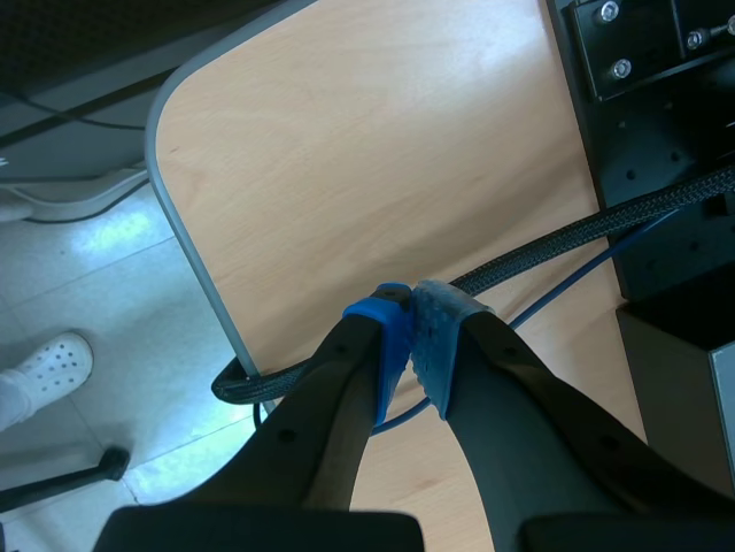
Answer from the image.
(1) distance camera point [133, 262]
Solution: I'd estimate 97.6 cm.
(2) Give the depth of point [289, 114] relative to the camera.
Solution: Looks like 24.8 cm.
(3) At what distance from the camera does point [683, 441] appear?
Solution: 27.8 cm or so.
(4) What's the depth of point [275, 290] in this frame?
Solution: Approximately 27.1 cm.
(5) Under 66 cm from the camera, point [151, 372]? Write 1 for yes and 0 for no.
Solution: 0
